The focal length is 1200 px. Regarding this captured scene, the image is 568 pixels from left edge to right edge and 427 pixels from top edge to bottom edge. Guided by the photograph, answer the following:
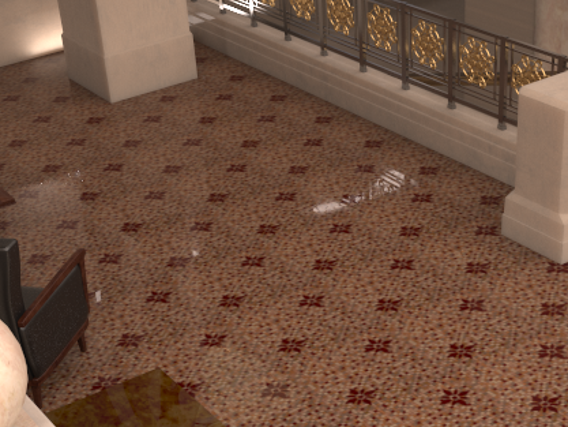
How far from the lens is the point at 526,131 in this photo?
6.06 m

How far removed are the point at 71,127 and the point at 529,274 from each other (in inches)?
141

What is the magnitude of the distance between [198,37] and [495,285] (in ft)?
14.5

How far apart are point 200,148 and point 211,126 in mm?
356

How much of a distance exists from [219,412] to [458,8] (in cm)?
1560

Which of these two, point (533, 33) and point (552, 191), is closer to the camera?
point (552, 191)

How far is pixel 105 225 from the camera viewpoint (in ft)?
22.5

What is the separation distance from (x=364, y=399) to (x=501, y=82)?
8.14ft

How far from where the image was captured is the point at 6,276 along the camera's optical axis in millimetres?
4862

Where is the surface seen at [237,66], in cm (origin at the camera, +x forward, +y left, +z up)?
(909, 34, 106)

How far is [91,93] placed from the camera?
8.80m

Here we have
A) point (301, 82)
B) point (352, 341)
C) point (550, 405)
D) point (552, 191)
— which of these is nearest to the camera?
point (550, 405)

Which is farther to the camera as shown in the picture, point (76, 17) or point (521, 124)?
point (76, 17)

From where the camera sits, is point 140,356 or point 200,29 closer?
point 140,356

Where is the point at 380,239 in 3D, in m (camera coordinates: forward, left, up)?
(6.46, -0.52, -0.14)

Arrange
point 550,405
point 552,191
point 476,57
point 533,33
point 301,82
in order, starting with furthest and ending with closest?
point 533,33 > point 301,82 > point 476,57 > point 552,191 > point 550,405

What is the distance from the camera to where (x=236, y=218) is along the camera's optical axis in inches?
268

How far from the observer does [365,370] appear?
5337 millimetres

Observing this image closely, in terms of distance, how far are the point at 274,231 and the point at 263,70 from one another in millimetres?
2553

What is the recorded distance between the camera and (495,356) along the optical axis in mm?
5359

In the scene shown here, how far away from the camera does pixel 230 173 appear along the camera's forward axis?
7368mm

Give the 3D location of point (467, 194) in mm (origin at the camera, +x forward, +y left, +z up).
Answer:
(6874, -1040, 102)

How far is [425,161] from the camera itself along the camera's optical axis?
732 cm
